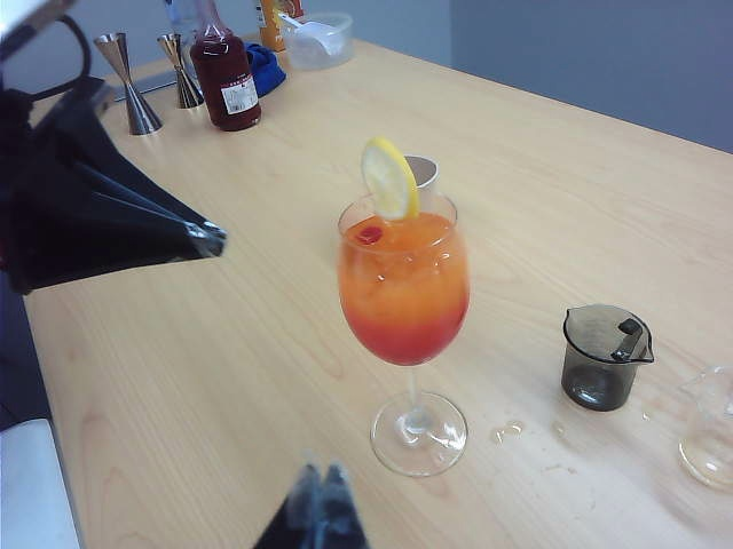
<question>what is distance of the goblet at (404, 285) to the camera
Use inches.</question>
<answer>~10.5 inches.</answer>
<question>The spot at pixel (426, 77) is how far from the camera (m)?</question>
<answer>~0.996 metres.</answer>
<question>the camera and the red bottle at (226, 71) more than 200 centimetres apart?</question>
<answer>No.</answer>
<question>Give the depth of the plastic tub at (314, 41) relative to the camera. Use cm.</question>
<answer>~107.6 centimetres.</answer>
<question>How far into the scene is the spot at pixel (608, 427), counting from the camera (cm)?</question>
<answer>~39.0 centimetres.</answer>
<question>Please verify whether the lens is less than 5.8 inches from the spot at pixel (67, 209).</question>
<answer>No.</answer>
